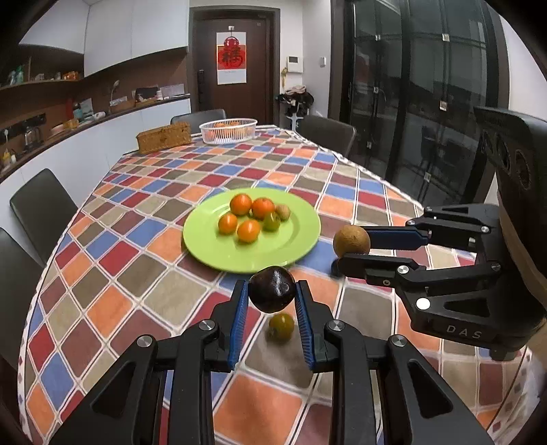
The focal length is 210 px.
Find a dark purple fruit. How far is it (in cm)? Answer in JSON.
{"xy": [272, 288], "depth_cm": 11.2}
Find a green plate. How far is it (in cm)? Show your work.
Location: (280, 248)
Endpoints: (183, 230), (320, 230)
Size in the image = 320 − 183 = 137 px
Real size ≈ 21.5 cm
Depth = focal length × real size ÷ size in the image = 210 × 21.5 ÷ 137 = 33.0 cm
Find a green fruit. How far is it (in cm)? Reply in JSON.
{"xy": [272, 221], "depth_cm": 32.7}
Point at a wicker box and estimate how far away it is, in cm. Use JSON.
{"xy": [173, 135], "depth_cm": 79.9}
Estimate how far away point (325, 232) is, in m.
0.34
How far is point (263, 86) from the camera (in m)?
2.04
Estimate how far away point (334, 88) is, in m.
1.55
